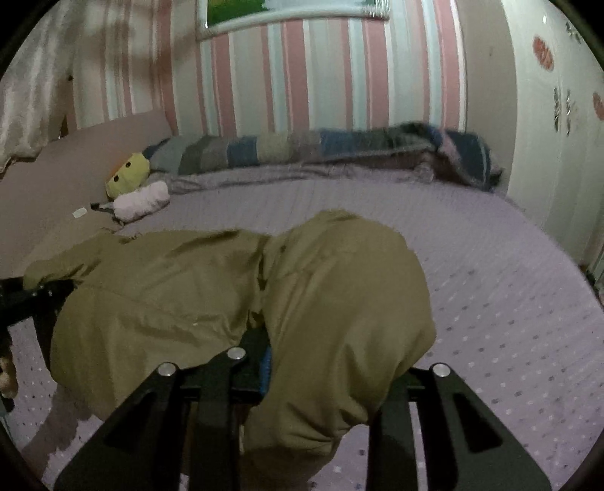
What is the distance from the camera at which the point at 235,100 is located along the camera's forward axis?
1336 millimetres

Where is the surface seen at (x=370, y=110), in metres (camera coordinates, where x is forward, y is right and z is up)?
(1.247, 0.435, 0.873)

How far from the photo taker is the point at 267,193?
0.912 metres

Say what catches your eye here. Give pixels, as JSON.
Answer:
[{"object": "jacket", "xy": [340, 302]}]

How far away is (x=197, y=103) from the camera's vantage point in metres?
1.363

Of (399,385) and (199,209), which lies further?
(199,209)

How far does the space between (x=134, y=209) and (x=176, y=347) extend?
0.979m

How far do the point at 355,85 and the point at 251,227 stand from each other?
1.179m

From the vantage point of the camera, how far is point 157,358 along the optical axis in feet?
0.376

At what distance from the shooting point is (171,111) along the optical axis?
139.8cm

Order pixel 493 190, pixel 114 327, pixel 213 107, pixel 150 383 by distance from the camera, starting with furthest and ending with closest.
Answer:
pixel 213 107, pixel 493 190, pixel 114 327, pixel 150 383

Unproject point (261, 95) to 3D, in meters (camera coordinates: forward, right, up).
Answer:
(1.302, -0.274, 1.027)

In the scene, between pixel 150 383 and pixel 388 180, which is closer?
pixel 150 383

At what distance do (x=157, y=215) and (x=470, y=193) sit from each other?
1.374 m

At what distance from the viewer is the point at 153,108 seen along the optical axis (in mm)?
1324

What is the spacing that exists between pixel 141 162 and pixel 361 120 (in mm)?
1353

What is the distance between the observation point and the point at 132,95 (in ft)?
3.607

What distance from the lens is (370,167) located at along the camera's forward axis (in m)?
1.006
